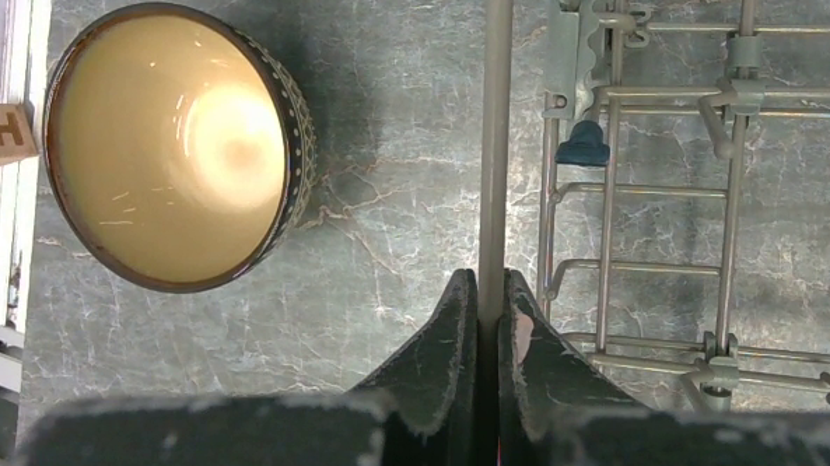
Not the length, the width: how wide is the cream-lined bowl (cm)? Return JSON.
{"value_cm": 11.3}
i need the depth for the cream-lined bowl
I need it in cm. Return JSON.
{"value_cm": 27.4}
